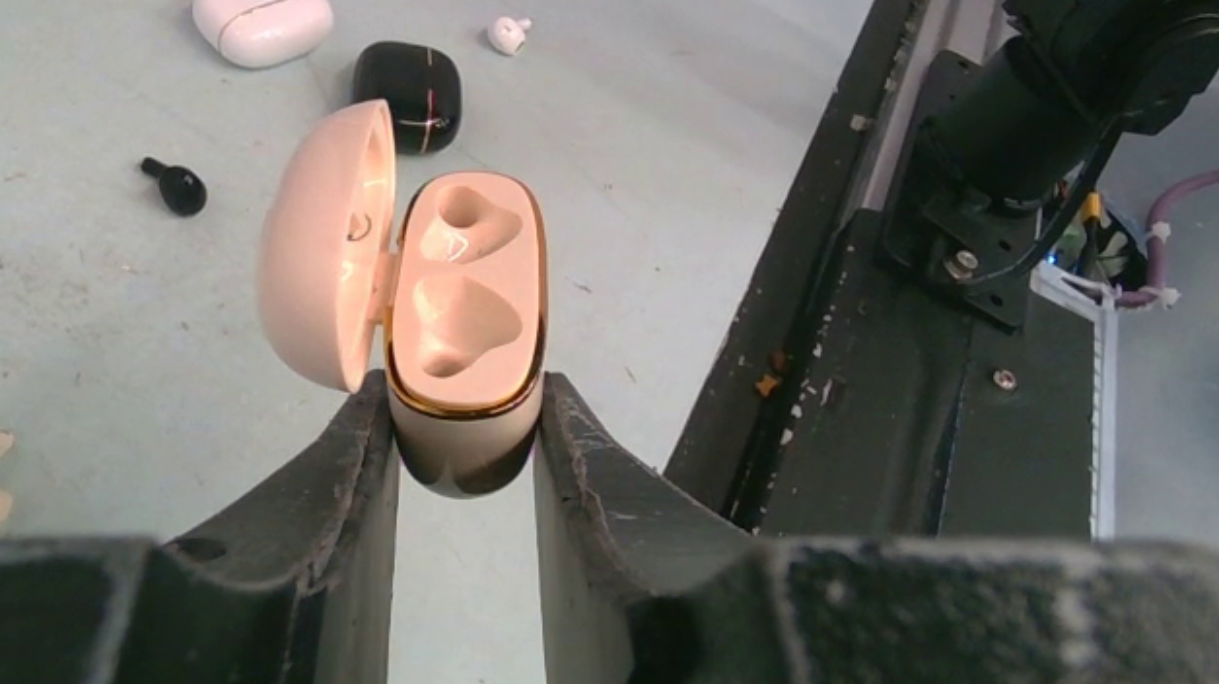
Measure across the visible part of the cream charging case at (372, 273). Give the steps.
True size ≈ 4.2 cm
Edges: (268, 211), (542, 375)
Size in pixels = √((542 − 268)² + (375 − 211)²) = 319 px
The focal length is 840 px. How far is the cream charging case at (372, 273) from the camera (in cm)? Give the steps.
Depth = focal length × true size / size in pixels = 840 × 4.2 / 319 = 11.1 cm
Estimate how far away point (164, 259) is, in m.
0.284
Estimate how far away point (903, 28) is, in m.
0.527
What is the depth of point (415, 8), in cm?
39.9
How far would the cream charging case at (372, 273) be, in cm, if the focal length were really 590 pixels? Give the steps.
Depth = focal length × true size / size in pixels = 590 × 4.2 / 319 = 7.8 cm
